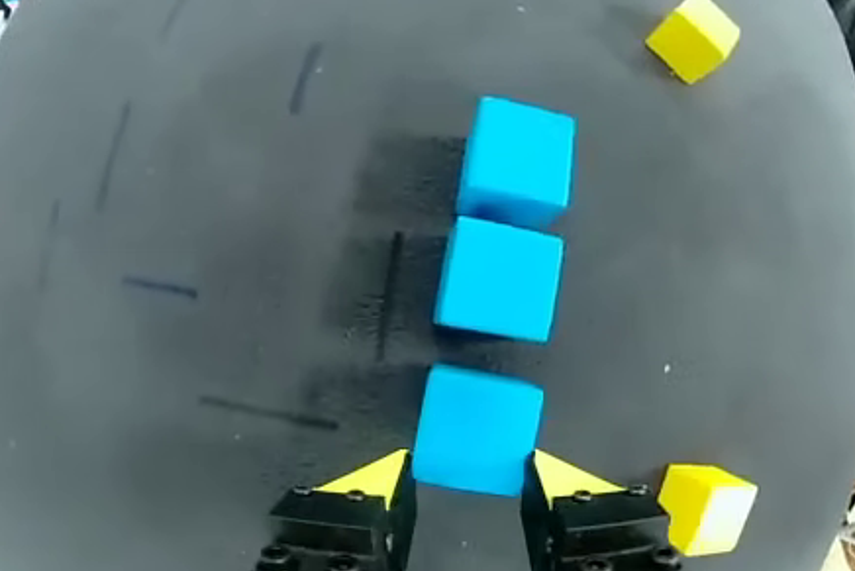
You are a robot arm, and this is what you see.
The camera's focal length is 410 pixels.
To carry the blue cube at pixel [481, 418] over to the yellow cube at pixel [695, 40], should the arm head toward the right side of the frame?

yes

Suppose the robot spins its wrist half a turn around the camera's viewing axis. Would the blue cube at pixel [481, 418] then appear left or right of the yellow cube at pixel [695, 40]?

right

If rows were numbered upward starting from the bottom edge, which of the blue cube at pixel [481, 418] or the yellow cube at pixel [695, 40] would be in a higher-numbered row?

the yellow cube

